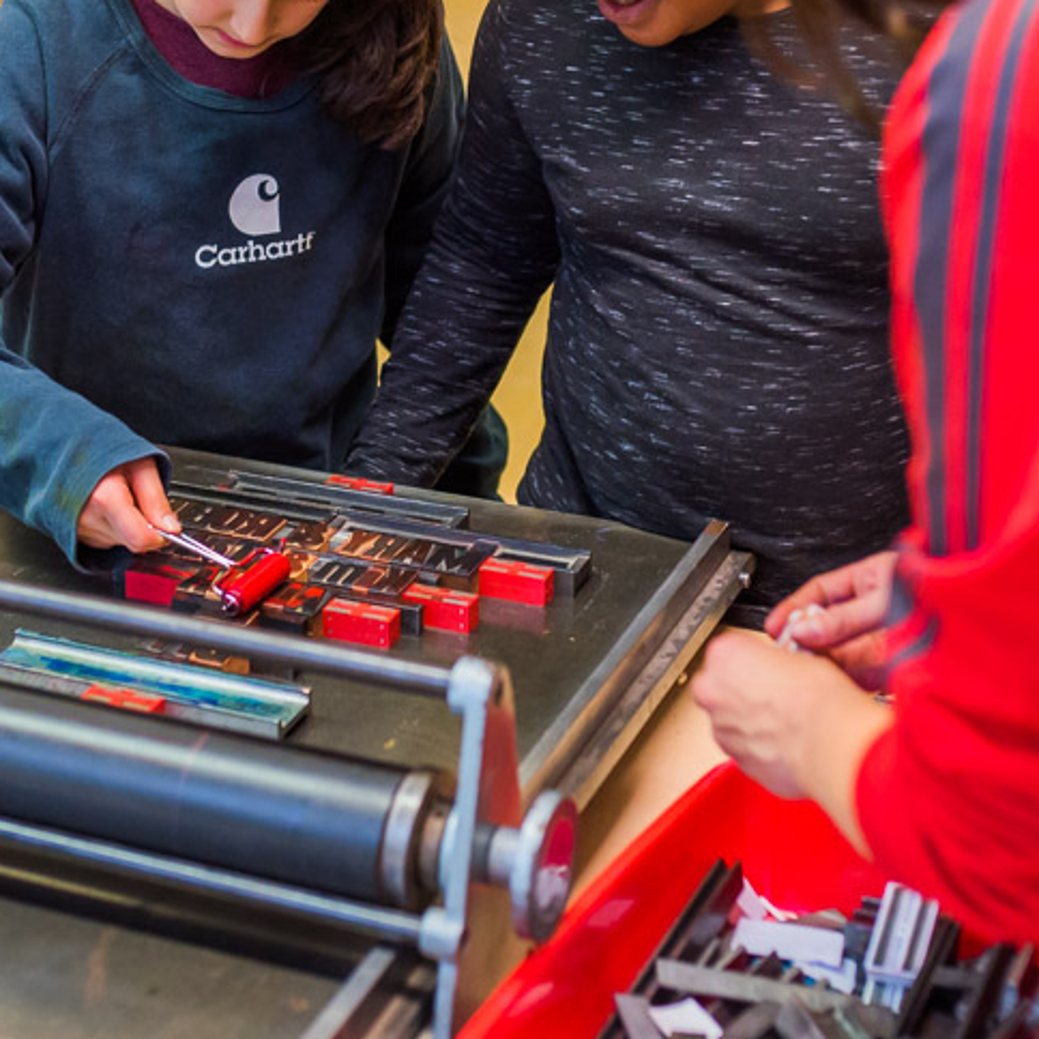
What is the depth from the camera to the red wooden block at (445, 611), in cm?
108.3
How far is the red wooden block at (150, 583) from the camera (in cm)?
113.7
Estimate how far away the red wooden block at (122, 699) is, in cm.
97.6
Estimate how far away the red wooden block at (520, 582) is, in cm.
111.2
